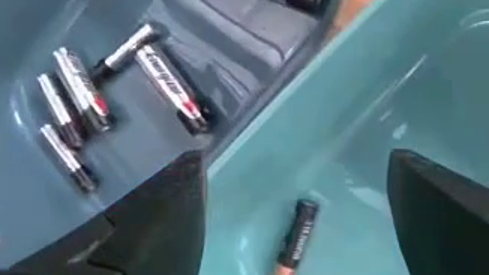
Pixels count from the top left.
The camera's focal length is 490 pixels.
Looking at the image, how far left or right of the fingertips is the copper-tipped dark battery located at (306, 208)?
right 0.5 inches

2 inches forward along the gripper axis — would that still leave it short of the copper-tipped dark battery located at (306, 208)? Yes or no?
yes

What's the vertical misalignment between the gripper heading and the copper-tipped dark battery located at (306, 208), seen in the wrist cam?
down 3.0 inches

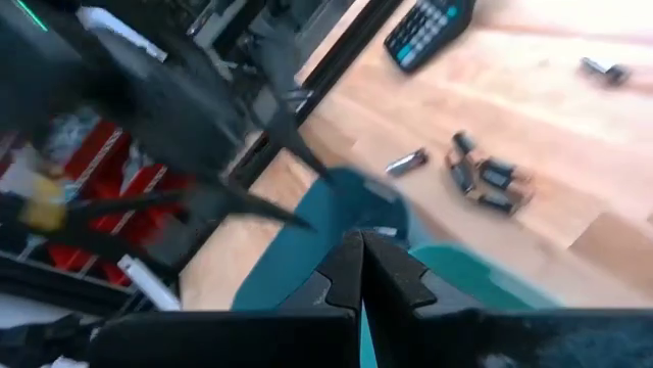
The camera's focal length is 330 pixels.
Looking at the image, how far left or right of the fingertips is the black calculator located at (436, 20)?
right 5.1 inches

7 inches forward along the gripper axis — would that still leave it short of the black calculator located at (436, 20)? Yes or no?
yes

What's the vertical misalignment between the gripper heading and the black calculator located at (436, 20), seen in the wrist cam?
up 4.2 inches

